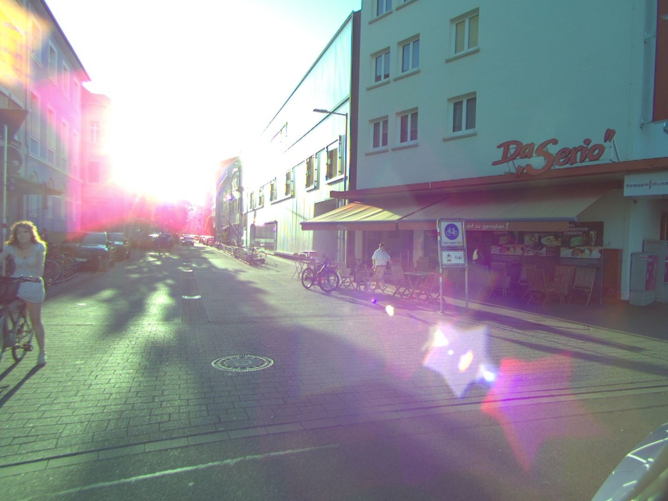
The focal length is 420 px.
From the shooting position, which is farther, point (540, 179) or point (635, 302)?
point (540, 179)

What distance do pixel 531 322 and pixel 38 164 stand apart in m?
23.1

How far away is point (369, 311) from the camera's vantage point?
32.2ft

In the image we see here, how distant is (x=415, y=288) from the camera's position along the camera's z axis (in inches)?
552

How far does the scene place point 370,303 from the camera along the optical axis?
432 inches

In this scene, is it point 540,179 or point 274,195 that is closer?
point 540,179

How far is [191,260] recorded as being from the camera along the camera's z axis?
91.8ft

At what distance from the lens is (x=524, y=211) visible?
36.1 feet

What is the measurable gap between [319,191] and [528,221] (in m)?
14.9

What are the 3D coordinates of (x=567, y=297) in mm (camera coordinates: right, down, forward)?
(6471, 1267, 12305)

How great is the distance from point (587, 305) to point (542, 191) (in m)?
3.37

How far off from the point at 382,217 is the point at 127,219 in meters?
51.1

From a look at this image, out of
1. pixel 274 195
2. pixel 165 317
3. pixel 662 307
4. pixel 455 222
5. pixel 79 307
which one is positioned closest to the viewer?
pixel 165 317

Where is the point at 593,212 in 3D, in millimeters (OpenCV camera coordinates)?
(7358, -1062, 12632)

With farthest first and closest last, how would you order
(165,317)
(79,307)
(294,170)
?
(294,170)
(79,307)
(165,317)

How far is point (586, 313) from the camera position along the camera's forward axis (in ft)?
32.8

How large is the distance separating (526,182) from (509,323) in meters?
6.33

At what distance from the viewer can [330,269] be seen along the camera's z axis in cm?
1366

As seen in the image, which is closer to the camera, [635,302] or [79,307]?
[79,307]

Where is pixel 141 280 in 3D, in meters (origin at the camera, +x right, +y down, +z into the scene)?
(-7.16, 1.07, 15.18)

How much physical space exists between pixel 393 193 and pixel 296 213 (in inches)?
499

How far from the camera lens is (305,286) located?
1461 cm

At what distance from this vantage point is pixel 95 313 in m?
8.47
